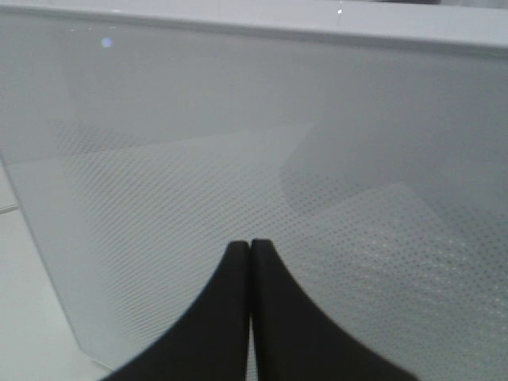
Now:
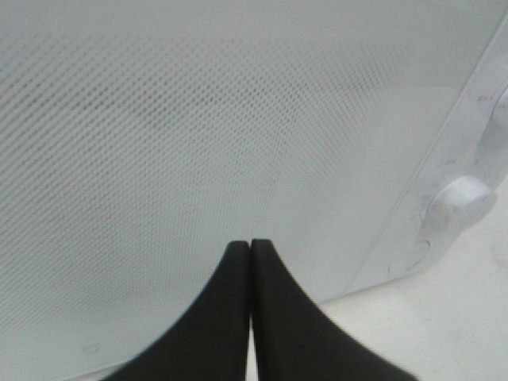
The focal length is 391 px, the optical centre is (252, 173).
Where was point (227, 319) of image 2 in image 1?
on the gripper
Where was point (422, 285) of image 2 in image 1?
out of view
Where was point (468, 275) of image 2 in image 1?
out of view
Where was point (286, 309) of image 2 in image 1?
on the gripper
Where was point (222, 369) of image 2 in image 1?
on the gripper
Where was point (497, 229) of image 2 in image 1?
out of view
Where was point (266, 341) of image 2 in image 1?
on the gripper
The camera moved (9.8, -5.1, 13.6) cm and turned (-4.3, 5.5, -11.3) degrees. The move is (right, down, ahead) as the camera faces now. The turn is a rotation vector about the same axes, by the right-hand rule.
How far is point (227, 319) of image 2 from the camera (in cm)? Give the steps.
Same point in image 1: it moves with the camera, so can't triangulate
Depth: about 7.7 cm
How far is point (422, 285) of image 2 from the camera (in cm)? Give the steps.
Same point in image 1: out of view, so can't triangulate
Depth: about 35.1 cm
